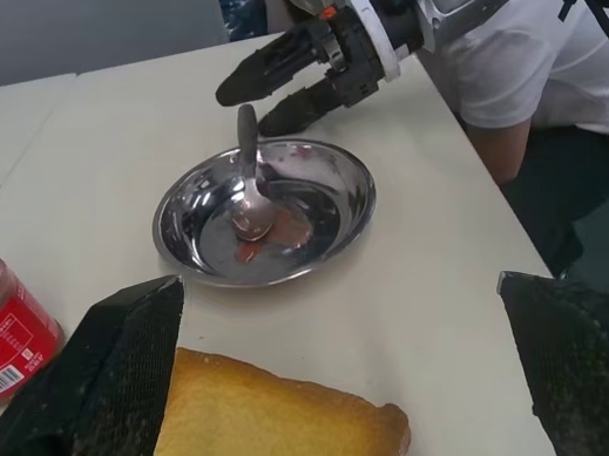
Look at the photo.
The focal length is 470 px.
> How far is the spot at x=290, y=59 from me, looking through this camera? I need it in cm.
It's 31.3 centimetres away.
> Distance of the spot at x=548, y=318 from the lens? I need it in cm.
About 8.1 centimetres from the camera.
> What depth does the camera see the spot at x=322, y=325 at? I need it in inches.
Around 9.0 inches.
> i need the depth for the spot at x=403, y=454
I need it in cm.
The spot at x=403, y=454 sits about 17.0 centimetres away.
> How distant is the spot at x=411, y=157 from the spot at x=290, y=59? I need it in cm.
Approximately 10.5 centimetres.
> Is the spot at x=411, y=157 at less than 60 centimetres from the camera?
Yep.
